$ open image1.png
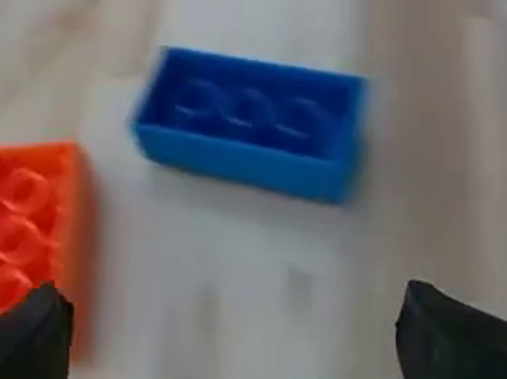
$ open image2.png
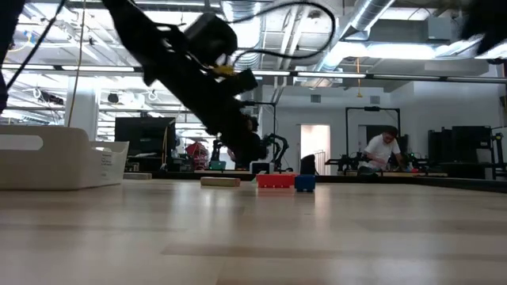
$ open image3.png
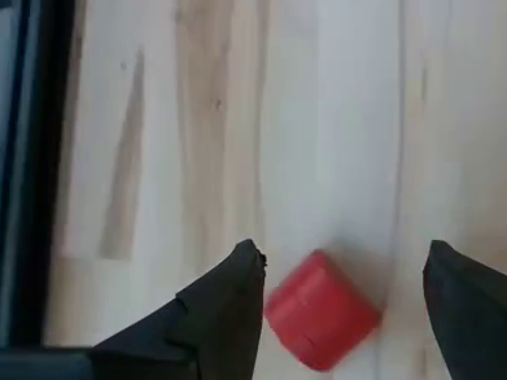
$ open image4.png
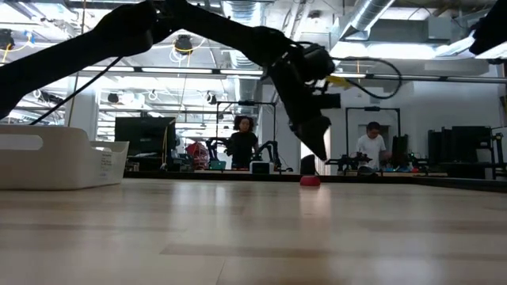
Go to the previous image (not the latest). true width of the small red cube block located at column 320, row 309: 3.2 cm
